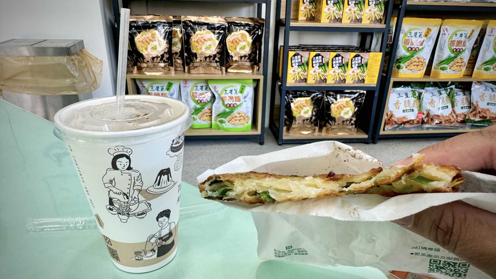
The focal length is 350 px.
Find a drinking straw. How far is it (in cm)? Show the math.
Location: (122, 58)
Edges: (119, 112), (125, 9)
Size in the image = sqrt((125 - 119)**2 + (112 - 9)**2) = 103 px
Real size ~ 7.5 cm
Depth = focal length * real size / size in the image = 350 * 7.5 / 103 = 25.5 cm
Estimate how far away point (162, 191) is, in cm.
25.6
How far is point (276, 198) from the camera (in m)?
0.234
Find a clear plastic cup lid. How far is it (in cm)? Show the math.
Location: (122, 122)
Edges: (55, 121), (189, 114)
Size in the image = sqrt((189 - 55)**2 + (121 - 114)**2) = 134 px
Real size ~ 9.8 cm
Depth = focal length * real size / size in the image = 350 * 9.8 / 134 = 25.6 cm
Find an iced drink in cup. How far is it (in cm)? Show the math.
Location: (130, 172)
Edges: (113, 97), (150, 269)
Size in the image = sqrt((150 - 113)**2 + (269 - 97)**2) = 176 px
Real size ~ 12.7 cm
Depth = focal length * real size / size in the image = 350 * 12.7 / 176 = 25.3 cm
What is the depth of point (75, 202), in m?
0.327
